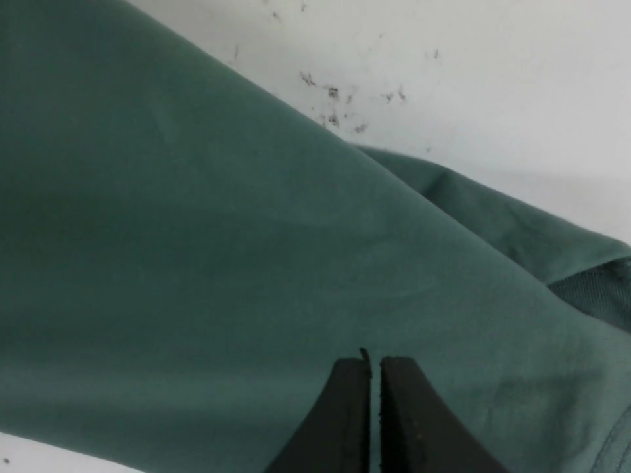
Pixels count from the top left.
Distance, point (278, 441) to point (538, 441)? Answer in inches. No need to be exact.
4in
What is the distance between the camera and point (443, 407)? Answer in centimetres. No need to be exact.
9cm
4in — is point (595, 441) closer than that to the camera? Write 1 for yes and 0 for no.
0
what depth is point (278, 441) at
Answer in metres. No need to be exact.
0.24m
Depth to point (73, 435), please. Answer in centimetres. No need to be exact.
25cm
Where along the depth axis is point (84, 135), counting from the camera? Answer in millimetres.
229mm
